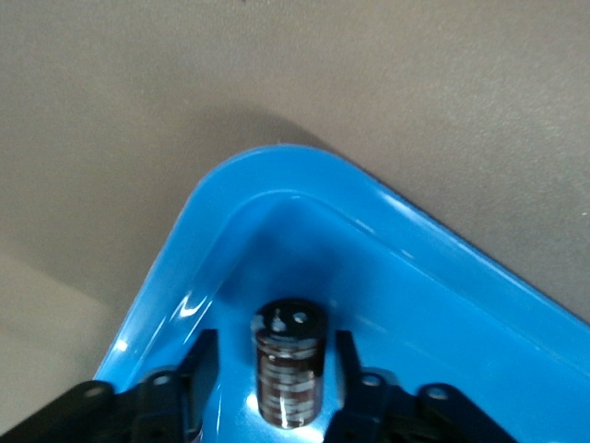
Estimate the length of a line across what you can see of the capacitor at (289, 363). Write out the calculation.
True span ≈ 2.6 cm
Edges: (256, 363), (323, 363)
Apparent span = 323 - 256 = 67 px
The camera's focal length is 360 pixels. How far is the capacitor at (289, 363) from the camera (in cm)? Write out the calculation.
Depth = focal length × true span / apparent span = 360 × 2.6 / 67 = 14.0 cm
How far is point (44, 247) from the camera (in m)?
0.16
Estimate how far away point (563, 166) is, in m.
0.12
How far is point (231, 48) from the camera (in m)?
0.12
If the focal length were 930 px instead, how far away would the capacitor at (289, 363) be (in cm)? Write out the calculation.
Depth = focal length × true span / apparent span = 930 × 2.6 / 67 = 36.1 cm
